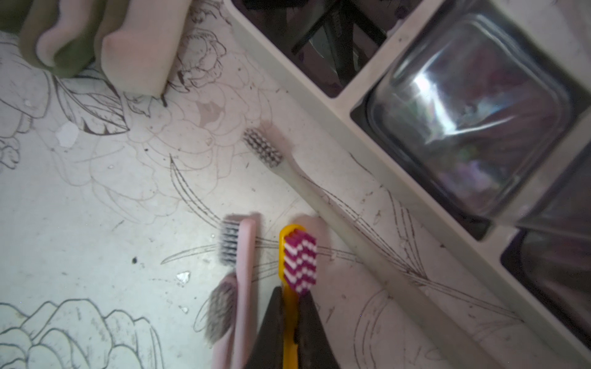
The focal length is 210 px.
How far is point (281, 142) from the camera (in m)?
0.10
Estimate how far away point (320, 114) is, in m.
0.09
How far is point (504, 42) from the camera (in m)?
0.08
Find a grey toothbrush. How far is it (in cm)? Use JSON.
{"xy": [464, 354], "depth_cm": 9.1}
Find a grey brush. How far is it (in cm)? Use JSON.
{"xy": [224, 294], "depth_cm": 9.3}
